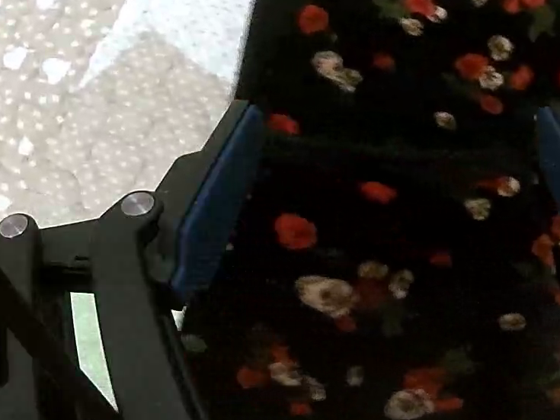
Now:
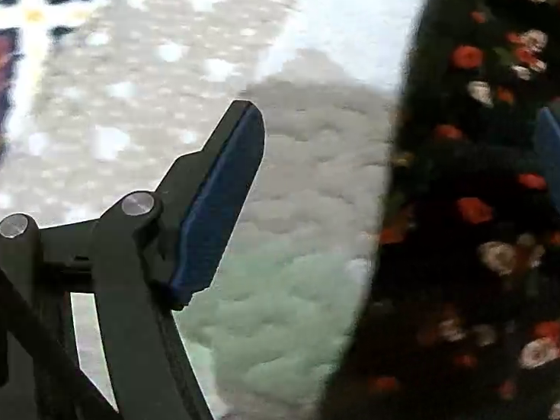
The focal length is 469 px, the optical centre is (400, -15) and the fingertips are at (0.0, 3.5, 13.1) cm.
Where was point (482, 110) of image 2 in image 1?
[338, 91]
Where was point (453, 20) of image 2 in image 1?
out of view
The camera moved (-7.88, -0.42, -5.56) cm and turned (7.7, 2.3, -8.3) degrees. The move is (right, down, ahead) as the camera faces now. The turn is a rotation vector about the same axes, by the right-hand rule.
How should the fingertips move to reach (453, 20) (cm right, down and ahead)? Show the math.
In image 1: out of view, so can't triangulate
Depth by eye ≈ 24.3 cm
Right of the camera = (x - centre x) × depth / focal length = (453 - 400) × 24.3 / 469 = 2.7 cm
Down from the camera = (y - centre y) × depth / focal length = (20 - (-15)) × 24.3 / 469 = 1.8 cm
Offset = (right, down, depth) - fingertips = (2.7, 1.8, 24.3) - (0.0, 3.5, 13.1) = (2.7, -1.7, 11.2) cm
Would the fingertips close on that exact spot? no
